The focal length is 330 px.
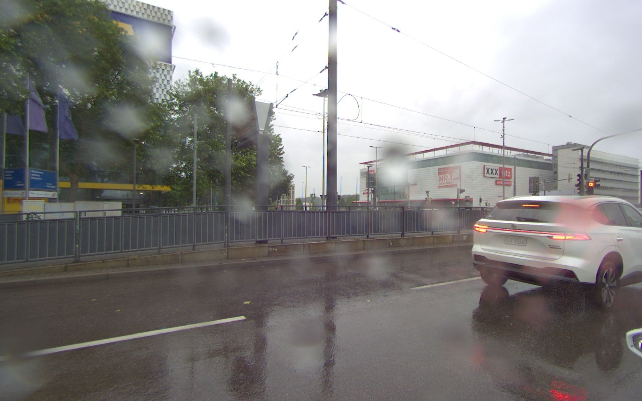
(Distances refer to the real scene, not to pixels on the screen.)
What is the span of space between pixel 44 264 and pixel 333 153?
7.08m

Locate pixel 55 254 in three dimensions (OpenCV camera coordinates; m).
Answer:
(-5.00, 0.92, 6.13)

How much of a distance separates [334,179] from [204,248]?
13.6ft

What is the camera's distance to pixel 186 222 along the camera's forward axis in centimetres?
738

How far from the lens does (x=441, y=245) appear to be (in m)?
10.9

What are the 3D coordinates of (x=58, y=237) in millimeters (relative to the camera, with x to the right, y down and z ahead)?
(-4965, 629, 6174)

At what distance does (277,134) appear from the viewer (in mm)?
40487

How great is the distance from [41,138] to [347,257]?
1437 inches

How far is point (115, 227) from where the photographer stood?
662 cm

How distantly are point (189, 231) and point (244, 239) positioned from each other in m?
1.36

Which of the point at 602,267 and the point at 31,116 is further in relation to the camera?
the point at 31,116

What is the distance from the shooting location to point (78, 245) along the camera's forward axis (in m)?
6.31

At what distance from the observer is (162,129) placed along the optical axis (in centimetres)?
3738

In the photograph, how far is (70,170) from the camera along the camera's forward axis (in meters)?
31.1

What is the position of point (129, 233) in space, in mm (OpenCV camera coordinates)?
(-3993, 597, 6769)

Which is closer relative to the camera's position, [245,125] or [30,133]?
[245,125]

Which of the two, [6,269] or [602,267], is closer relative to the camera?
[602,267]

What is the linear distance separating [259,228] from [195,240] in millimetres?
1519

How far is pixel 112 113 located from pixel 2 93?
8139 millimetres

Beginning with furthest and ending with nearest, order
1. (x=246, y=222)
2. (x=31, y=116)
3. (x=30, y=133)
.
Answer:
(x=30, y=133) → (x=31, y=116) → (x=246, y=222)

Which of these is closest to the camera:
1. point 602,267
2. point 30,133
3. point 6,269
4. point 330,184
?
point 602,267

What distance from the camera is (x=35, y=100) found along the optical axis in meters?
25.1

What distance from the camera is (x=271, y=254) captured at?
8.22 meters
